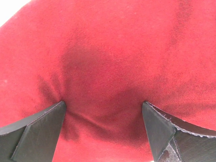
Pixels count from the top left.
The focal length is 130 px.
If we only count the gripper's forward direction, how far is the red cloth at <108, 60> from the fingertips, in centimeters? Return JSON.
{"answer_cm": 2.3}

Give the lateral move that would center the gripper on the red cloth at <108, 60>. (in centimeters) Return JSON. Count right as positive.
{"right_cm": 0.6}

